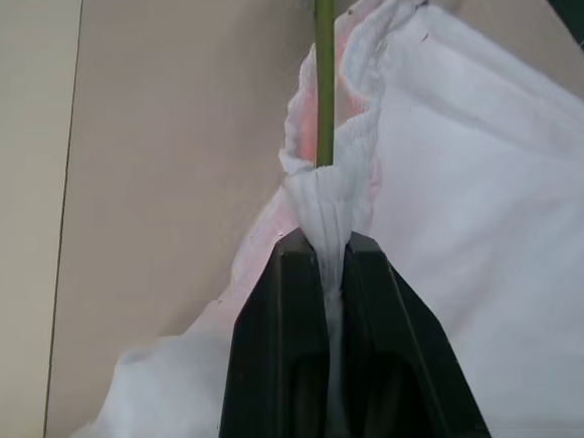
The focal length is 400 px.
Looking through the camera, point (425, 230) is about 23 centimeters away.
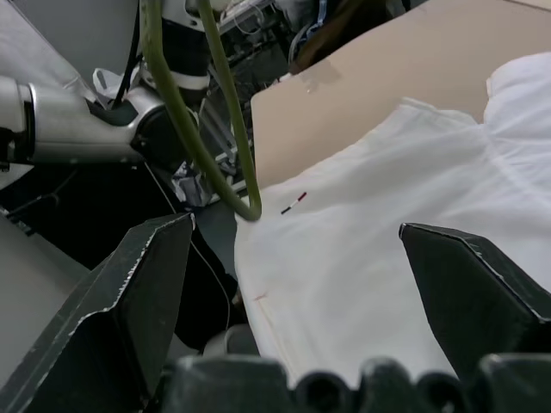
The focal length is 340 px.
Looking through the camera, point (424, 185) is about 28 centimeters away.
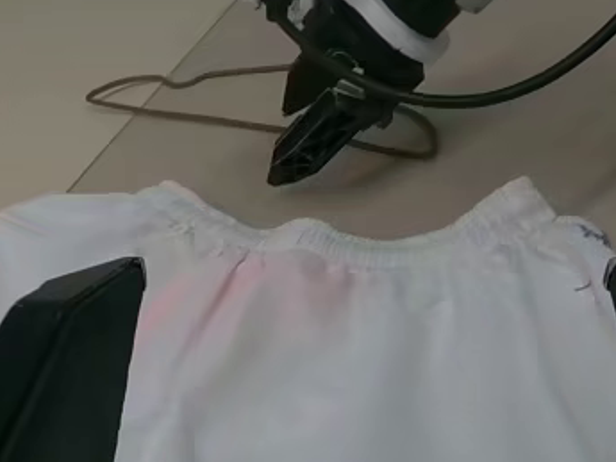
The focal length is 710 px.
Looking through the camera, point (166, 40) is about 61 centimeters away.
